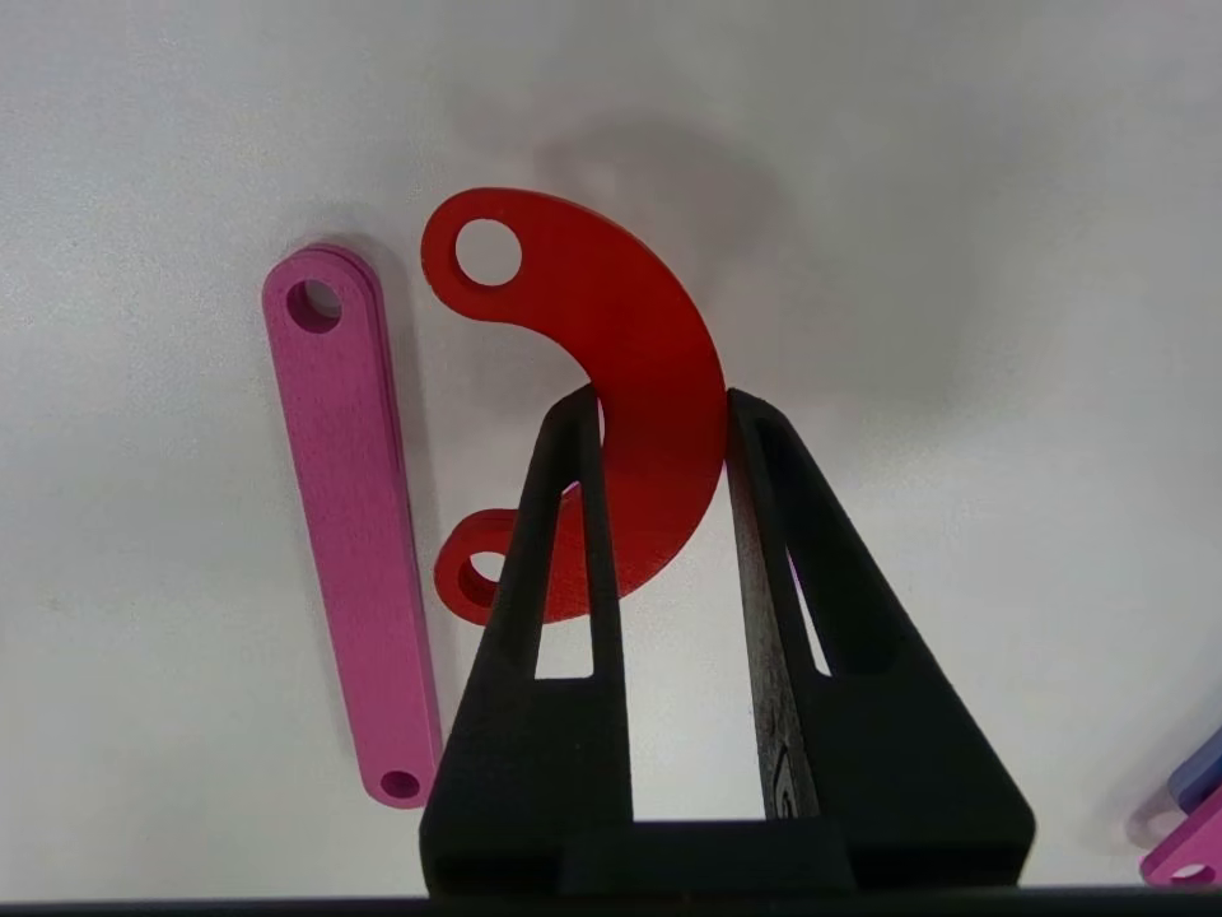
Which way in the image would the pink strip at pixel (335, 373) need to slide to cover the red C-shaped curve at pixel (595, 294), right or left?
Right
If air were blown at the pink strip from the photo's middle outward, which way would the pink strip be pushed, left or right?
Left
